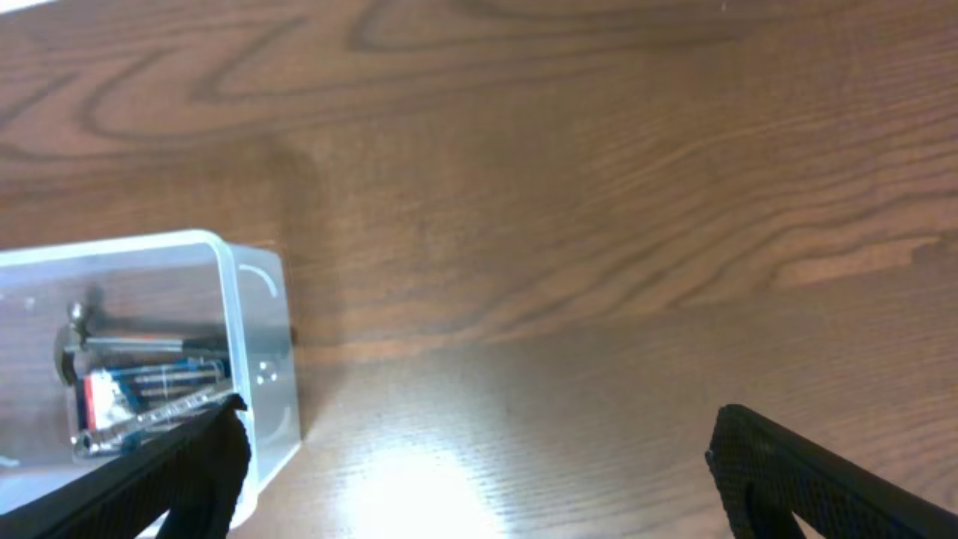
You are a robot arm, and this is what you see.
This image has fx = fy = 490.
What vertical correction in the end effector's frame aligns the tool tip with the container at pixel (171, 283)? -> 4.3 in down
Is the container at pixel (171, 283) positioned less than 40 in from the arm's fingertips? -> yes
